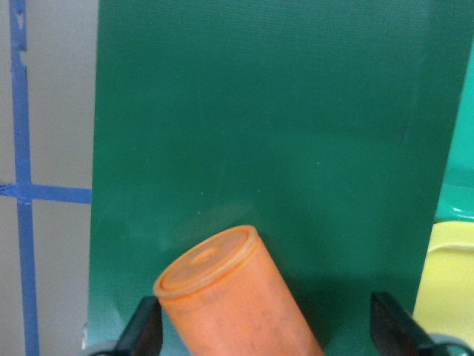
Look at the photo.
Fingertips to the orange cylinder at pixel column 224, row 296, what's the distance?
0.044 metres.
